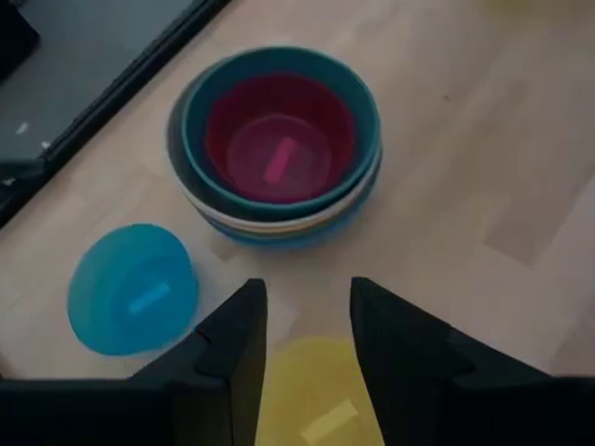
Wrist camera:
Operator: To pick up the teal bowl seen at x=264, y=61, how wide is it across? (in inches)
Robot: 6 in
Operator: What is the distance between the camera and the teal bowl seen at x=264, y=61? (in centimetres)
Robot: 34 cm
